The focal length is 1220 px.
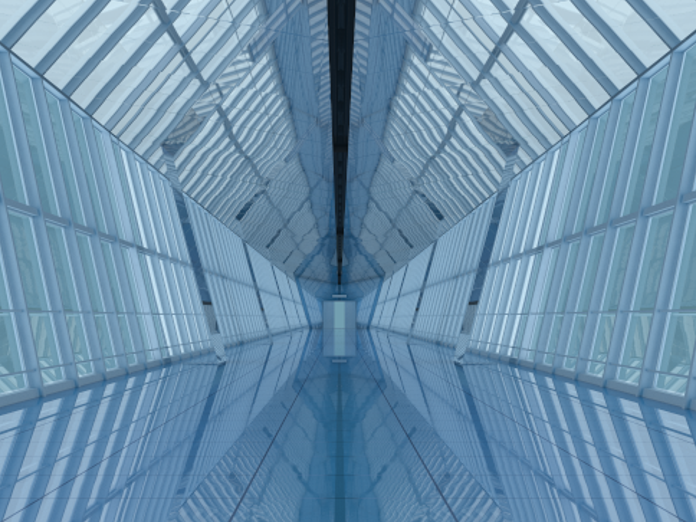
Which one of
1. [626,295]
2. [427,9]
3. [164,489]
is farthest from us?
[626,295]

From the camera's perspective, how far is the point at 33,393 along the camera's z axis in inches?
578

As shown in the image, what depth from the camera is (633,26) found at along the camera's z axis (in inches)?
579

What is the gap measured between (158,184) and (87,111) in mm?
3447

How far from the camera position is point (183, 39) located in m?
13.8

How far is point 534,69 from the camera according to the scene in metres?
16.5

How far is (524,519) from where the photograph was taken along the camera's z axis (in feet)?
19.7

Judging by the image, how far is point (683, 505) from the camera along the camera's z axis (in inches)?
254

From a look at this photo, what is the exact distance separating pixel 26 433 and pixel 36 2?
17.1 feet

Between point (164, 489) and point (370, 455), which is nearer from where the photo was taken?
point (164, 489)

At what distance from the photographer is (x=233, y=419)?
11678mm

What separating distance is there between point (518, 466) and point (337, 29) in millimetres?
5703

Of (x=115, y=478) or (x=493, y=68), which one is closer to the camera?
(x=115, y=478)

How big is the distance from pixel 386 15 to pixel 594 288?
28.2 ft

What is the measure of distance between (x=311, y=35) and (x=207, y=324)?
13.8m

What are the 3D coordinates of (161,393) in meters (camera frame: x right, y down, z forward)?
(-2.23, 1.48, 15.59)

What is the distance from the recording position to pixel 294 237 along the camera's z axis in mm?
50631

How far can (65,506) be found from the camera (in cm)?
638

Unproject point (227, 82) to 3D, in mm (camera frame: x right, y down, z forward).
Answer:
(-1596, -2325, 16194)

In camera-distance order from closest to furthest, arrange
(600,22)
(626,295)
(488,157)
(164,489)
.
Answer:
(164,489), (600,22), (626,295), (488,157)

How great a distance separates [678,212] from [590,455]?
23.1 ft

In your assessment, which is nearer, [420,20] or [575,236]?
[420,20]

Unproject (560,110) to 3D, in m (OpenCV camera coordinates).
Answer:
(3.69, -2.58, 21.31)
